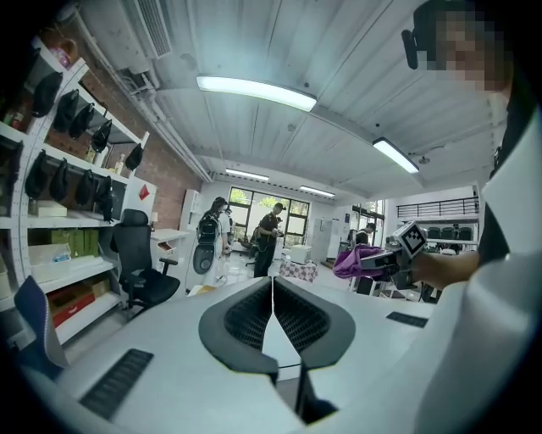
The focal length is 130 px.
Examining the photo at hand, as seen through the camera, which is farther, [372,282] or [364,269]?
[372,282]

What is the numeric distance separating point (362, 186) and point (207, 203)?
20.996 feet

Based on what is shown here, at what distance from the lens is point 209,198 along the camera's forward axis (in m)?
5.409

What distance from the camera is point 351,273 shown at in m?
0.301

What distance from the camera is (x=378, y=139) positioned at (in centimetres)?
142.5

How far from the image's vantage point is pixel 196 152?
3219 mm

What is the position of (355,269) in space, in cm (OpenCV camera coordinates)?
(21.9, 14.0, 29.3)

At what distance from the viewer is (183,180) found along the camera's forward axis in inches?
140.48

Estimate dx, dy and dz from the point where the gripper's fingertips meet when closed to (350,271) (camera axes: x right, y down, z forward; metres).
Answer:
(0.201, 0.096, 0.191)

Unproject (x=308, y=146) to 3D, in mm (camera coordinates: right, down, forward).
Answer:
(809, -1598, 2635)

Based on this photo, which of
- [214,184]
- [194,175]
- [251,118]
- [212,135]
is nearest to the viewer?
[251,118]

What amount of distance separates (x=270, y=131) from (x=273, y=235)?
2197mm

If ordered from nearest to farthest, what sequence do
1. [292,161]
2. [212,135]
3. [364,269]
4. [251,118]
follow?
[364,269]
[251,118]
[212,135]
[292,161]

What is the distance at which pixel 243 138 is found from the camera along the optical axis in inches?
106.22

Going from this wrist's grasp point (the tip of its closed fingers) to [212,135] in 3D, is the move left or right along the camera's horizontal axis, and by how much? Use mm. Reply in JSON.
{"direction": "left", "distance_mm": 1456}

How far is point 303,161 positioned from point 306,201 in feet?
9.107

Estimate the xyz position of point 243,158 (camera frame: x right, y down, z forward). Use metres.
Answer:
(-0.857, -1.706, 3.488)

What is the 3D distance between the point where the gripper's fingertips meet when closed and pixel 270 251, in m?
2.842

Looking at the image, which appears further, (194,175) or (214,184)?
(214,184)

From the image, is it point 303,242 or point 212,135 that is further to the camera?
point 303,242

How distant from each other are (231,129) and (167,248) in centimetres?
278.4

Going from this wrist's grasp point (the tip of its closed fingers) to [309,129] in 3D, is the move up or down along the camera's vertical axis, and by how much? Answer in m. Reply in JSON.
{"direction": "up", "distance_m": 1.705}

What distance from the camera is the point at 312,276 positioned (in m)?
2.141

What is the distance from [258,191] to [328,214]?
3.534 m

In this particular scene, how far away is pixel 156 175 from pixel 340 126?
3.661 metres

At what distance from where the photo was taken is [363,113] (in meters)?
1.387

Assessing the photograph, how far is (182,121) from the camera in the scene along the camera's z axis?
6.780ft
